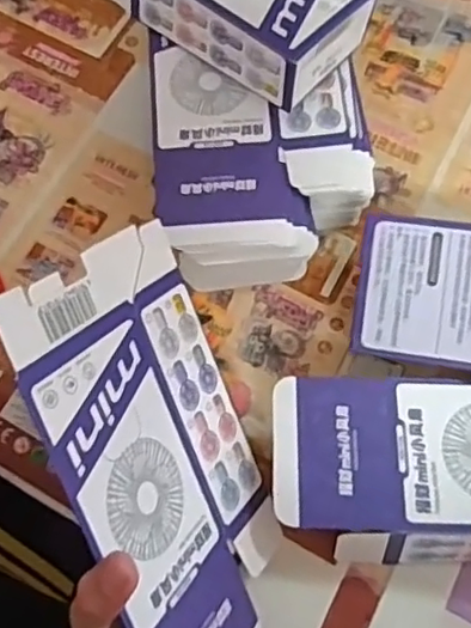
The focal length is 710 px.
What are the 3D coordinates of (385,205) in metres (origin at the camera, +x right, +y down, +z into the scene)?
(0.099, -0.073, 0.478)

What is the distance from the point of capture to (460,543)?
378 mm

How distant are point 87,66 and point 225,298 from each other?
0.671 ft

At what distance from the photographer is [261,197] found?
43.0 cm

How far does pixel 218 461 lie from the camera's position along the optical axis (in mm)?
373

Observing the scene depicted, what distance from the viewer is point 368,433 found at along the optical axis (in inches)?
15.10

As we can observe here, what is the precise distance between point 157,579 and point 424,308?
7.73 inches

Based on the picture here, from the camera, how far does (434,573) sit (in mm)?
405

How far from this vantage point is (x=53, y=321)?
29.2cm

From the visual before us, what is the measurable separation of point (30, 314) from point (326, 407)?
0.572 ft

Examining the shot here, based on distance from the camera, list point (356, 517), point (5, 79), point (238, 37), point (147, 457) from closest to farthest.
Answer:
point (147, 457) → point (356, 517) → point (238, 37) → point (5, 79)

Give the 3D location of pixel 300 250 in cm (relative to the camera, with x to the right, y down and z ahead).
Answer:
(3.9, -3.9, 43.6)

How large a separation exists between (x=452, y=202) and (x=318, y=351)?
14.1 centimetres

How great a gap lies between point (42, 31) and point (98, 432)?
343 mm

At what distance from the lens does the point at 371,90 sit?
508mm

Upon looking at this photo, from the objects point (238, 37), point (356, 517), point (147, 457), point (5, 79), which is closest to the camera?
point (147, 457)

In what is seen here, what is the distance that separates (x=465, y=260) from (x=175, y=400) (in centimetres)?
17.4

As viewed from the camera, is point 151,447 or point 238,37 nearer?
point 151,447

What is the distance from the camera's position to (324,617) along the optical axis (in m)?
0.39

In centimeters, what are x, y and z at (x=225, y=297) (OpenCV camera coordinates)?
(-0.7, -1.1, 45.1)

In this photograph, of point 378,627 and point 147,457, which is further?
point 378,627

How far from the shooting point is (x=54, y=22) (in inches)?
20.32

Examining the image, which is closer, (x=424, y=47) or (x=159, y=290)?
(x=159, y=290)
